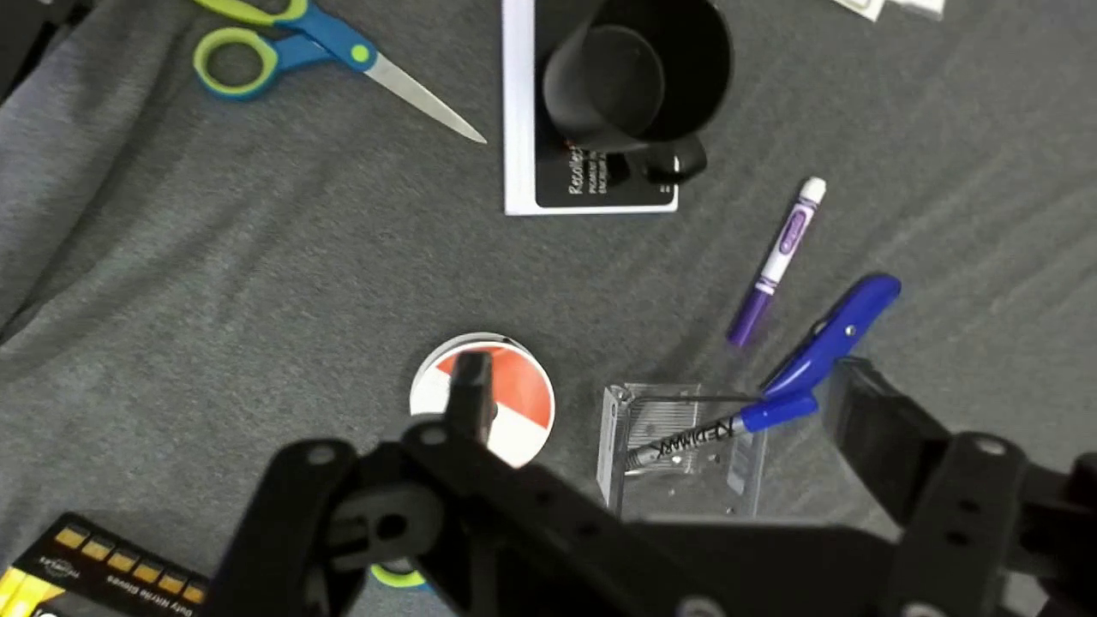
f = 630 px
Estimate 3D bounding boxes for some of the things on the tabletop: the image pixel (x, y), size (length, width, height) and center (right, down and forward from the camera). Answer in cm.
- purple marker: [812, 191], [14.0, 1.7, 1.5], [17.4, -3.6, 48.5] cm

